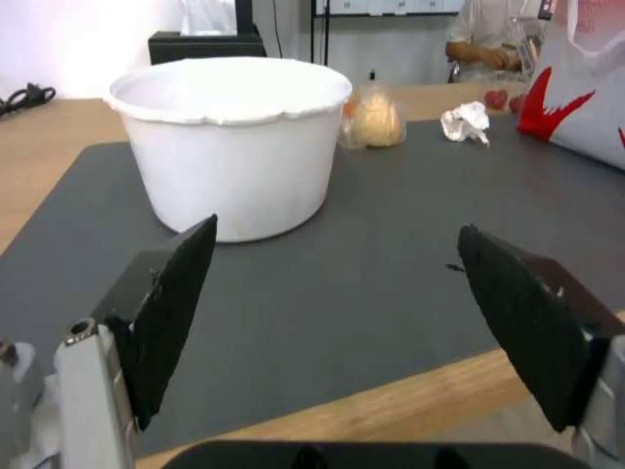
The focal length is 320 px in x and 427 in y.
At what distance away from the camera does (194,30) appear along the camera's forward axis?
61.6cm

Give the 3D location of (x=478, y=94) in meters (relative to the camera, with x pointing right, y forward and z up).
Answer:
(0.409, 0.776, 0.263)

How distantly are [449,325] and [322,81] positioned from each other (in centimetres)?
24.6

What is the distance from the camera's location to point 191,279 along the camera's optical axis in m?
0.107

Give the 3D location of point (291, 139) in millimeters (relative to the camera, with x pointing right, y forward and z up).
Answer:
(-16, 247, 57)

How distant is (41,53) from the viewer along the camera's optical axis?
2.041 ft

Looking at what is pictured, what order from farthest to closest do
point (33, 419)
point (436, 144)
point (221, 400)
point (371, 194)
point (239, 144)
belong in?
point (436, 144), point (371, 194), point (239, 144), point (221, 400), point (33, 419)

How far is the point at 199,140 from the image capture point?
0.753ft

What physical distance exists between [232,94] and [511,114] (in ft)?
1.836

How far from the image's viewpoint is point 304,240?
0.293m

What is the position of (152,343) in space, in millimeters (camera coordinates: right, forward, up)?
(-43, 85, -22)

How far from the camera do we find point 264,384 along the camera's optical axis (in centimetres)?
18.7

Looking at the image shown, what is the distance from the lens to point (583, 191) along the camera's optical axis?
386 mm

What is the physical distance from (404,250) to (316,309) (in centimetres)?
10.2

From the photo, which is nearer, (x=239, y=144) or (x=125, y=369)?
(x=125, y=369)

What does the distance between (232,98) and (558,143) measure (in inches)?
19.82

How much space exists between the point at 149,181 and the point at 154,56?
1.255ft

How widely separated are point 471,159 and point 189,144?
386 mm

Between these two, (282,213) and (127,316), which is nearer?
(127,316)

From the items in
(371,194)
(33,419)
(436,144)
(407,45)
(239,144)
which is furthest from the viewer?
(407,45)

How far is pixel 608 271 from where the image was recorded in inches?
10.80

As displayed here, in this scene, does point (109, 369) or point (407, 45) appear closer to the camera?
point (109, 369)

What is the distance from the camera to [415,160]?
44.0 centimetres
